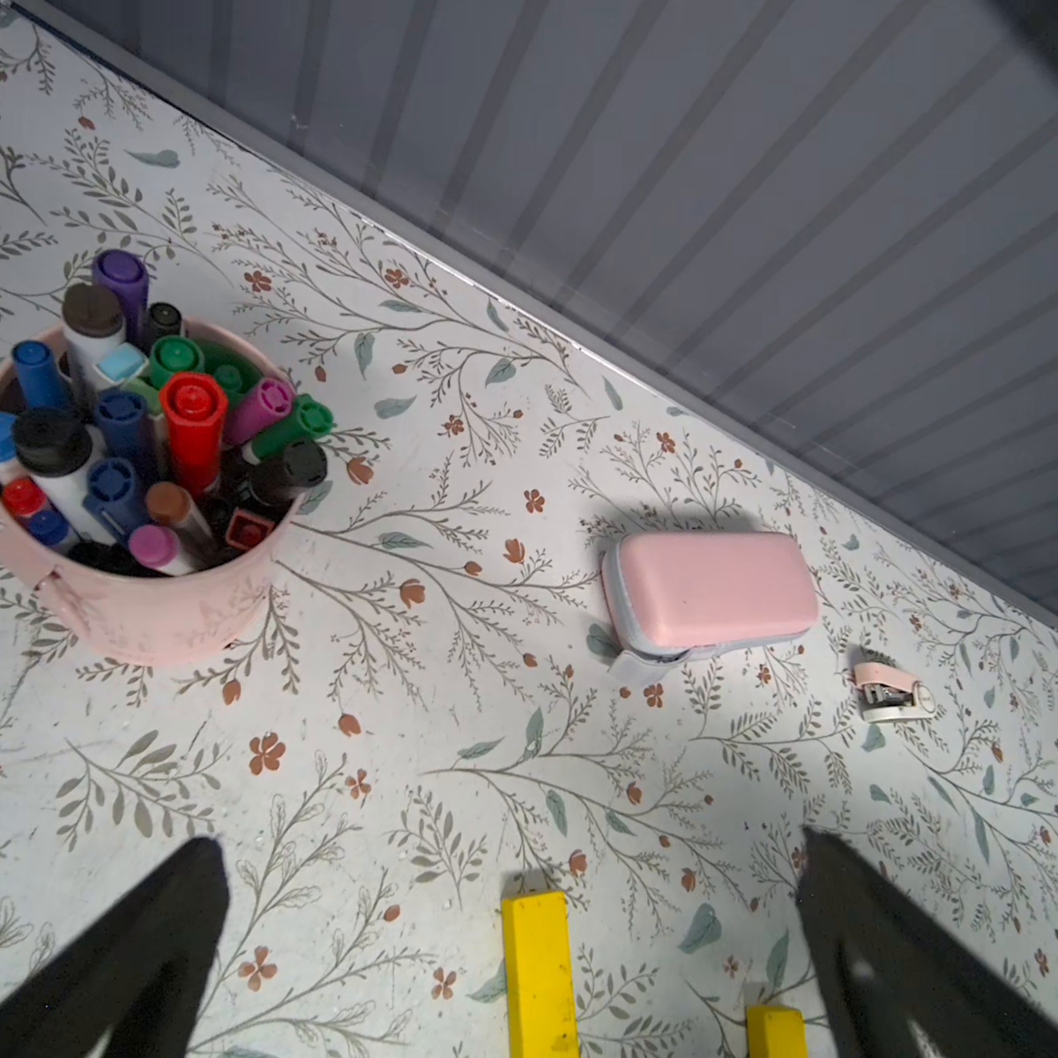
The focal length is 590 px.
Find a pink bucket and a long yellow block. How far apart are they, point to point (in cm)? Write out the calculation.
Pink bucket: at (82, 592), depth ≈ 18.1 cm
Long yellow block: at (535, 916), depth ≈ 28.3 cm
Offset in the image plane ≈ 21.1 cm
Depth offset = 28.3 - 18.1 = 10.2 cm
Distance = √(offset in the image plane² + depth offset²) = √(21.1² + 10.2²) = 23.4 cm
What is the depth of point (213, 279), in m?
0.341
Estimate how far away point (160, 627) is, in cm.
21.4
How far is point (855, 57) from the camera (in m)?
0.324
